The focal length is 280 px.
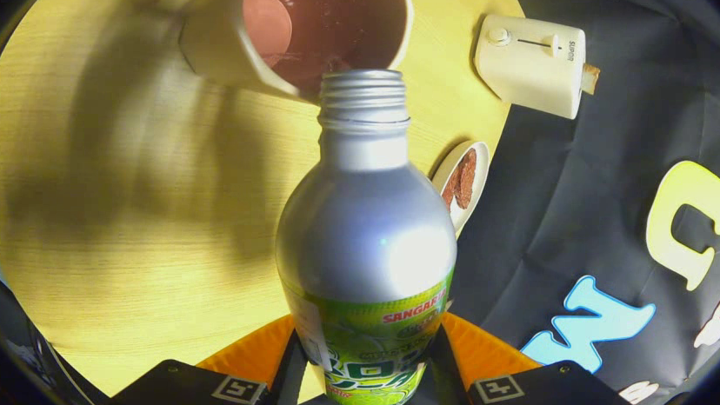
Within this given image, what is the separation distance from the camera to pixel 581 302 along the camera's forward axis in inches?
18.93

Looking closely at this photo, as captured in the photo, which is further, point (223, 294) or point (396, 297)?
point (223, 294)

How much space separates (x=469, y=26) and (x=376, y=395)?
0.49 metres

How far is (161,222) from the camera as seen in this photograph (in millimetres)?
182

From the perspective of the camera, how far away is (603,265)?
46.0 centimetres

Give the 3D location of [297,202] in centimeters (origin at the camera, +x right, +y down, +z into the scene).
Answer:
(-1.9, 0.0, 8.7)

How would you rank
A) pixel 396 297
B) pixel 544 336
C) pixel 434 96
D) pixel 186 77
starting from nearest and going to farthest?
pixel 396 297 < pixel 186 77 < pixel 434 96 < pixel 544 336

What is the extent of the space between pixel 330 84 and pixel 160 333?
0.29m

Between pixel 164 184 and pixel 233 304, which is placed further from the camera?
pixel 233 304

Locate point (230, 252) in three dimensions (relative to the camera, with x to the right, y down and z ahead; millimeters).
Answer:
(-118, 52, 235)

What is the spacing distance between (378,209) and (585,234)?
2.191ft

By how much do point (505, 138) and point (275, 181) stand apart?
60.6 centimetres

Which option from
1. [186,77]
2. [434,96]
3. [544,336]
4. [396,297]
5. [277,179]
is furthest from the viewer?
[544,336]

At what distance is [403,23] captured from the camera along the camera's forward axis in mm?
115

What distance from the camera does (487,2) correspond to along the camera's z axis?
0.33 meters

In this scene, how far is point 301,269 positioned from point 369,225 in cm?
2.6

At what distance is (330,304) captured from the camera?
82 mm

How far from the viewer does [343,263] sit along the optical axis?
3.02 inches

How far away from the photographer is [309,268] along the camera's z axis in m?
0.08

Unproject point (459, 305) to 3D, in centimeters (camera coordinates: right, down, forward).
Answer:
(26.0, 31.2, 67.2)

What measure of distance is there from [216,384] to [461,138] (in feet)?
1.54

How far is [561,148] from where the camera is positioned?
54.5 cm

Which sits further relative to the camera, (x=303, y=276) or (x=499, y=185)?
(x=499, y=185)
